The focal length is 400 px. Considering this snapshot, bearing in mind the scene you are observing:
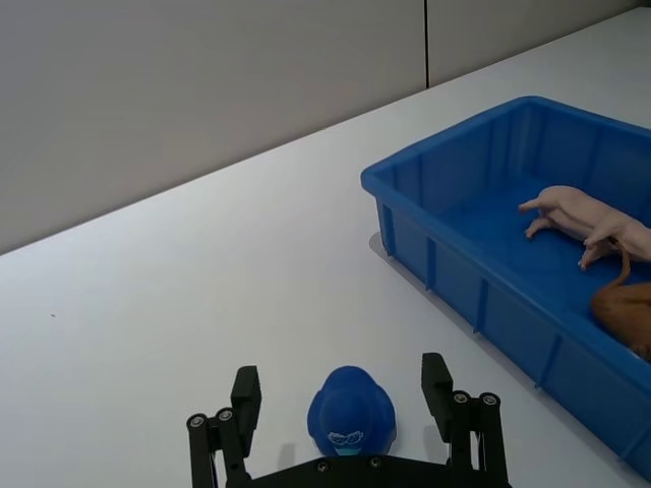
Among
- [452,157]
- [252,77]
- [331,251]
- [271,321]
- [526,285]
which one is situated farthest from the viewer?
[252,77]

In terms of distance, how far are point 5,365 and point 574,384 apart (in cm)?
37.8

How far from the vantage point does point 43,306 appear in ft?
1.118

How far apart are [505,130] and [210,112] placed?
0.313 metres

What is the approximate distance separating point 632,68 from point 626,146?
321 mm

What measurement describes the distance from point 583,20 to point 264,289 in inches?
26.54

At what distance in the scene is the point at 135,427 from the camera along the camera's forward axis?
9.68 inches

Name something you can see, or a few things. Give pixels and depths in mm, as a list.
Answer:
- box [457, 266]: 239 mm

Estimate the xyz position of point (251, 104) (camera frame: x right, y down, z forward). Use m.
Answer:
(-0.089, -0.158, 0.472)

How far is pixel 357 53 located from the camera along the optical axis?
0.499 meters

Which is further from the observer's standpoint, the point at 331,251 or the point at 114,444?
the point at 331,251

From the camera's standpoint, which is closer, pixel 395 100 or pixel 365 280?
pixel 365 280

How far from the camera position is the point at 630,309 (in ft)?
0.727

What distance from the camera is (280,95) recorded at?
0.483 m

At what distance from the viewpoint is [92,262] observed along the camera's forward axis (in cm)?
37.5

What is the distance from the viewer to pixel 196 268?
34.9cm

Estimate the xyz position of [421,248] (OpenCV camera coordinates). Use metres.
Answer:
(0.063, 0.007, 0.269)

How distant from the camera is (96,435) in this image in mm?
246
